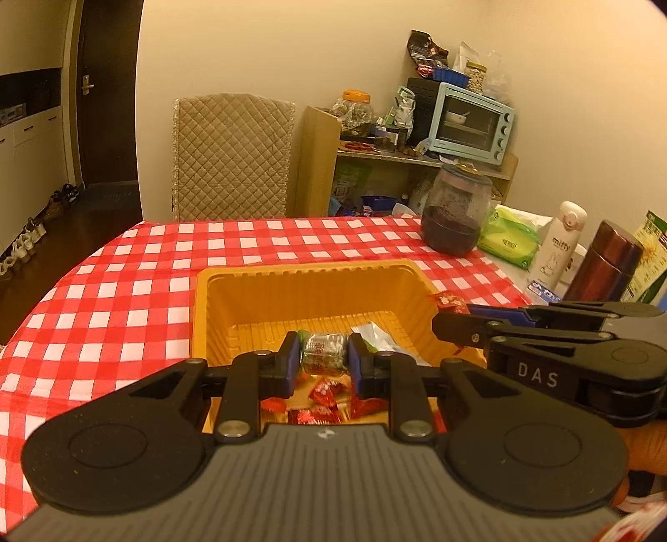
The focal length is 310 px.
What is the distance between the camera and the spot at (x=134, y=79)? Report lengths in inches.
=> 77.4
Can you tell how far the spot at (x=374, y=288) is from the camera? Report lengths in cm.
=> 39.2
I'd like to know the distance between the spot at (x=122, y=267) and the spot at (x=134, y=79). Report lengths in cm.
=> 263.0
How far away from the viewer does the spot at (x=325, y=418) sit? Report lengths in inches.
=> 9.8
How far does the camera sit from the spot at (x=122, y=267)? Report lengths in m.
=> 0.395
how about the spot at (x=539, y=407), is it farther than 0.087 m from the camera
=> no
